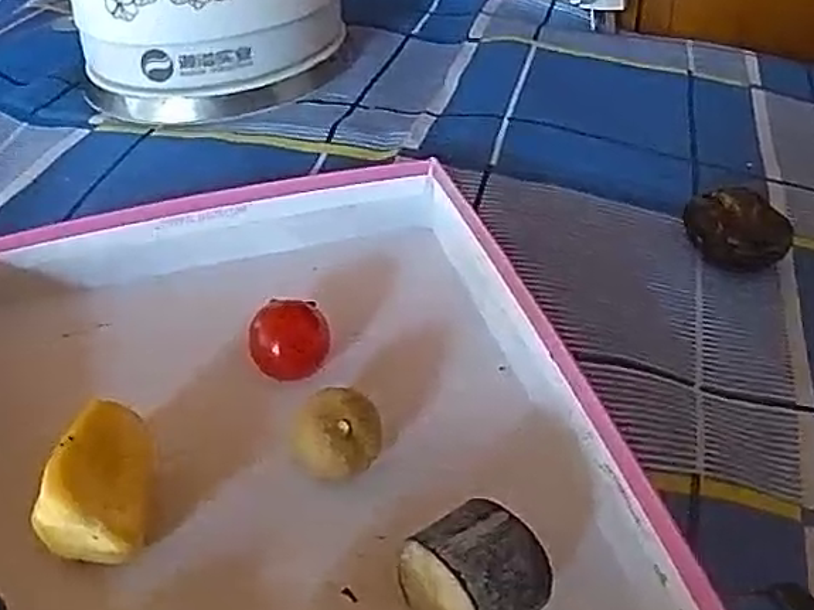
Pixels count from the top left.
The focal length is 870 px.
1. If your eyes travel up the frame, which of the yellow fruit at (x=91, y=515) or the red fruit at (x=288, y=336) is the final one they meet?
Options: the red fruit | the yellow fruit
the red fruit
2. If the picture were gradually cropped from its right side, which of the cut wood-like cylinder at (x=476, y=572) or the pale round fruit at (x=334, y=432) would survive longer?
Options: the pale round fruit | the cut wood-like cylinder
the pale round fruit
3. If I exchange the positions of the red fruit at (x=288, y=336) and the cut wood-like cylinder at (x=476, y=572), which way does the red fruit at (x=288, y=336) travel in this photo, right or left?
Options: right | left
right
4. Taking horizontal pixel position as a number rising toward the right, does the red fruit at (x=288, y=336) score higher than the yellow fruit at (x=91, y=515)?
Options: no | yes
yes
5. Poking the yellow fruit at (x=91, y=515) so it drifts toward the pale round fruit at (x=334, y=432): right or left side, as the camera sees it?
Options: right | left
left
